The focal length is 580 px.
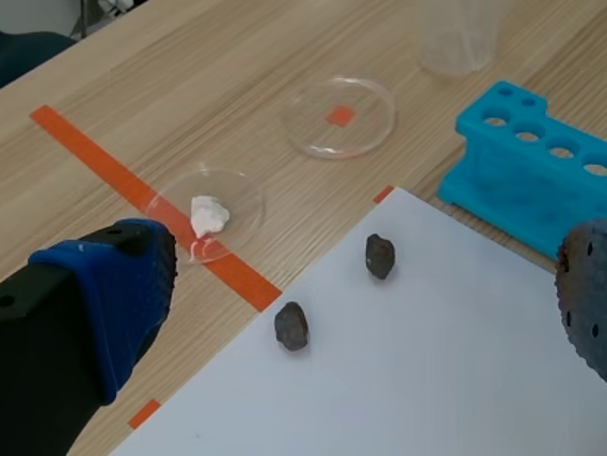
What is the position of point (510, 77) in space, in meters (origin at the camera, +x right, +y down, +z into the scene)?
(0.172, -0.125, 0.478)

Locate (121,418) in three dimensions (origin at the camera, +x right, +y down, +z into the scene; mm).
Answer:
(-107, 112, 336)

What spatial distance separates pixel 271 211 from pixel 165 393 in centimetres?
14.9

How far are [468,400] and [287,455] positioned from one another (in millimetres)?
104

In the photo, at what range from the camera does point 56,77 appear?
56.8cm

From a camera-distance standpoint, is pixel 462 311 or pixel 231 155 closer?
pixel 462 311

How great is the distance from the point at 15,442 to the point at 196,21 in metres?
0.573

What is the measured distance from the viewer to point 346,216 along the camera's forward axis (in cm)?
41.0

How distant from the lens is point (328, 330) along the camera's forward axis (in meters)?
0.354

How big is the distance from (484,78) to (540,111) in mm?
148

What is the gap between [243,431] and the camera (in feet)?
1.055

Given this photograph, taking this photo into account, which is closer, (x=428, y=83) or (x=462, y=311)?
(x=462, y=311)

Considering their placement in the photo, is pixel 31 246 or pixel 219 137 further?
pixel 219 137

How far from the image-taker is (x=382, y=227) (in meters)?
0.399

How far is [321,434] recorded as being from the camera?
31.4 cm

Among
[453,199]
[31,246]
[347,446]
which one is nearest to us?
[347,446]

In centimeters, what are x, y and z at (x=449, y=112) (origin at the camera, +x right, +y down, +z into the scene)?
(11.6, -9.2, 46.2)

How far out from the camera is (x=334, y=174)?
437 millimetres

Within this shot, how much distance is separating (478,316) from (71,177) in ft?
1.101

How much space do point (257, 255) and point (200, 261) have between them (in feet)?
0.132

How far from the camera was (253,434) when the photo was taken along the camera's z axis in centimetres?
32.0

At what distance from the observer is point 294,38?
553 millimetres

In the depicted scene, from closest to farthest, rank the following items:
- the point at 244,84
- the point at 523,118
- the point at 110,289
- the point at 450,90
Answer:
1. the point at 110,289
2. the point at 523,118
3. the point at 450,90
4. the point at 244,84
